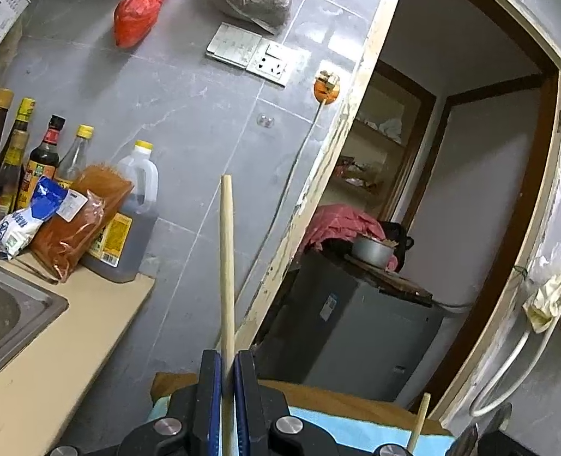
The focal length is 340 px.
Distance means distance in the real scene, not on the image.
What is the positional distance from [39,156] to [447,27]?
6.776ft

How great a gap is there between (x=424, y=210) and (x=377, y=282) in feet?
2.545

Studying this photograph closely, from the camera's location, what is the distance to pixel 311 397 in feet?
1.425

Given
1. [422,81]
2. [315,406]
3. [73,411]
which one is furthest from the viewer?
[422,81]

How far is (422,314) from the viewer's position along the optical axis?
121.8 cm

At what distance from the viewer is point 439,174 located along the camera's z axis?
1.772m

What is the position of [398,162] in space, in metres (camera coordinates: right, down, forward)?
(0.762, -0.434, 2.050)

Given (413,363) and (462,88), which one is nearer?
(413,363)

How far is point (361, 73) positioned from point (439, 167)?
1353 mm

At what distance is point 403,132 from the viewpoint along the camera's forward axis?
6.709ft

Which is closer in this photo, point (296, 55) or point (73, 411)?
point (73, 411)

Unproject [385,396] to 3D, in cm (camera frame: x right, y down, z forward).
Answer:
(47.4, 69.1, 125.5)

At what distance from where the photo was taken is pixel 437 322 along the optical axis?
1.252 meters

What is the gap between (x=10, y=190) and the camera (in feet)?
1.543

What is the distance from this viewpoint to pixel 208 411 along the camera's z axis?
7.6 cm

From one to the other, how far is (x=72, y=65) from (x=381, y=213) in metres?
1.836

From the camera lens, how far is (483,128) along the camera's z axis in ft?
4.847

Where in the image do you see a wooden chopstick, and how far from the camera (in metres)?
(226, 267), 0.141 metres
